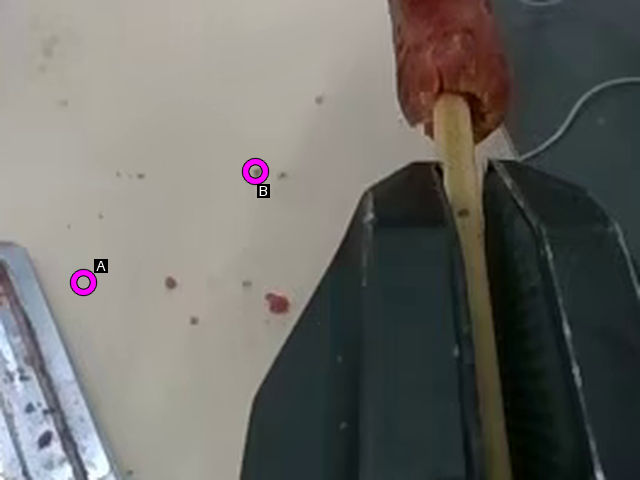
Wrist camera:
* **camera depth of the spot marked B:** 14.0 inches.
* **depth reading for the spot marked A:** 12.7 inches.
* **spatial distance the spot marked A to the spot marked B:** 2.9 inches.
